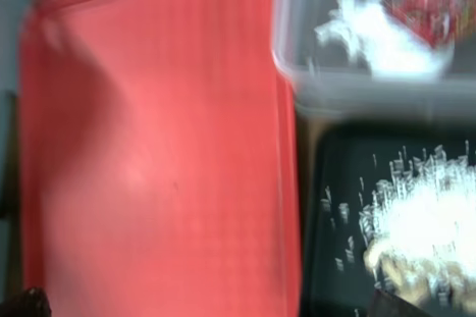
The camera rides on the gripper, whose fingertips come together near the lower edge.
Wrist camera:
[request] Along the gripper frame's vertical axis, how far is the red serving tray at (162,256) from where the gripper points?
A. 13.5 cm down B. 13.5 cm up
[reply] A. 13.5 cm down
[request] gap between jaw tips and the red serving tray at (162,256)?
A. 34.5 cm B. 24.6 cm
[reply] B. 24.6 cm
